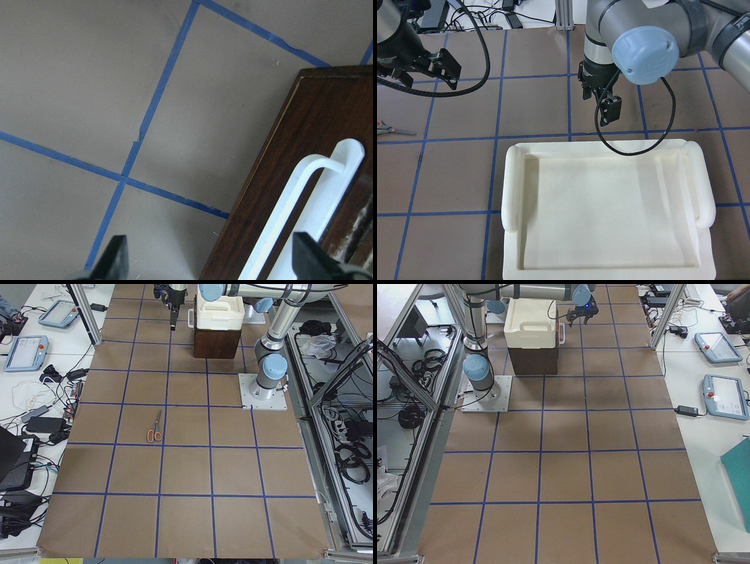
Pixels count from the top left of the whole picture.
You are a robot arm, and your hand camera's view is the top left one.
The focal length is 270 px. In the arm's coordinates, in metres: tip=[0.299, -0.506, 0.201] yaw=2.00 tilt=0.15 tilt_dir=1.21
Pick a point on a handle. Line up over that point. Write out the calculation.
Handle: at (319, 205)
Spot straight below the gripper: (180, 153)
Offset right in the picture: about 0.099 m
Offset up in the picture: about -0.008 m
Picture right, in the arm's axes = (cos(yaw), sin(yaw)) = (cos(2.00), sin(2.00)) = (-0.416, 0.909)
Picture up, in the arm's axes = (-sin(yaw), cos(yaw)) = (-0.909, -0.416)
Move = offset right * picture right + offset up * picture up = 0.099 * (-0.416, 0.909) + (-0.008) * (-0.909, -0.416) = (-0.034, 0.093) m
Target = tip + move = (0.299, -0.506) + (-0.034, 0.093) = (0.265, -0.413) m
Distance to move = sqrt((-0.034)^2 + 0.093^2) = 0.099 m
Lined up before moving (within 0.02 m)? 0.099 >= 0.02, so no
